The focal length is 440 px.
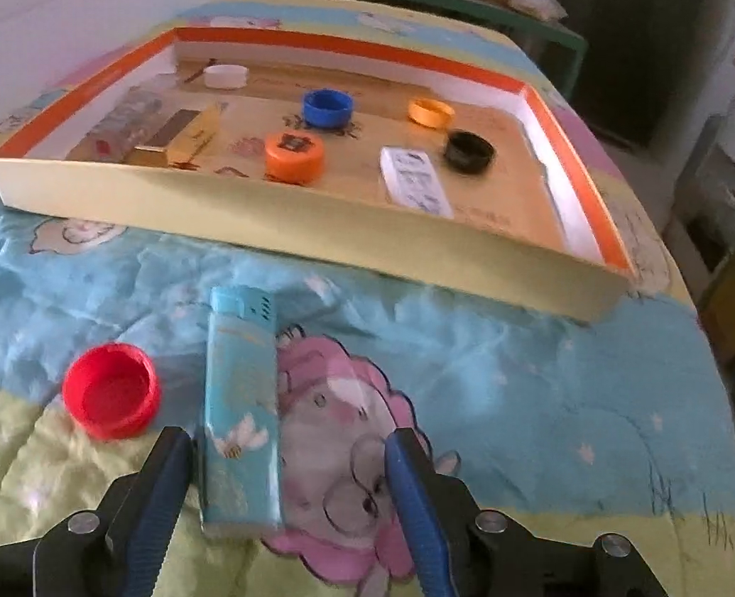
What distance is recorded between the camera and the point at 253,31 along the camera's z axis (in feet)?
0.990

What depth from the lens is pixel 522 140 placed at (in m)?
0.292

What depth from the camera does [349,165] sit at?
225 millimetres

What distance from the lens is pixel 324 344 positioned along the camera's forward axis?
0.148 m

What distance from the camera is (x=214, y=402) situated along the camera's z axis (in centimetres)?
11.3

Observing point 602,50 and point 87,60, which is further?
point 602,50

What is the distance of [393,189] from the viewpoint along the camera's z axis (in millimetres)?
206

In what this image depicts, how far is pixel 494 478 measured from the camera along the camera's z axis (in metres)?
0.129

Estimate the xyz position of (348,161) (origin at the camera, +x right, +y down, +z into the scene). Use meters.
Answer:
(-0.009, -0.073, 0.227)

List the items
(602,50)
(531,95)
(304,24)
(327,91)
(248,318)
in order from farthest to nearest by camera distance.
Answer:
(602,50), (304,24), (531,95), (327,91), (248,318)

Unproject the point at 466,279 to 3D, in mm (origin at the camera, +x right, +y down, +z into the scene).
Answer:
(40, -8, 173)

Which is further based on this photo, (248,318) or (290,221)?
(290,221)

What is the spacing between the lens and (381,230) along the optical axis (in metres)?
0.160

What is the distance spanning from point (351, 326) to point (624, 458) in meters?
0.120

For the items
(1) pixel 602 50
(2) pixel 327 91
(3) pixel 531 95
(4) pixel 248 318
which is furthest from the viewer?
(1) pixel 602 50

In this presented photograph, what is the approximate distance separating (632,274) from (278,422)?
15.2 centimetres

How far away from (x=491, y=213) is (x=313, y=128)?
11.2 centimetres

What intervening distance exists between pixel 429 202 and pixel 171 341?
12.5 cm

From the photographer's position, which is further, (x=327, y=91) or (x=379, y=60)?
(x=379, y=60)

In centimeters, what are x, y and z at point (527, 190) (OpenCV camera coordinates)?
(9.8, -6.5, 24.7)

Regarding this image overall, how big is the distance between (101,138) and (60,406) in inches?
5.84

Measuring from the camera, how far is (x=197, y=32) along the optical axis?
0.985 feet

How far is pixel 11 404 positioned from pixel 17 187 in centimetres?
11.2
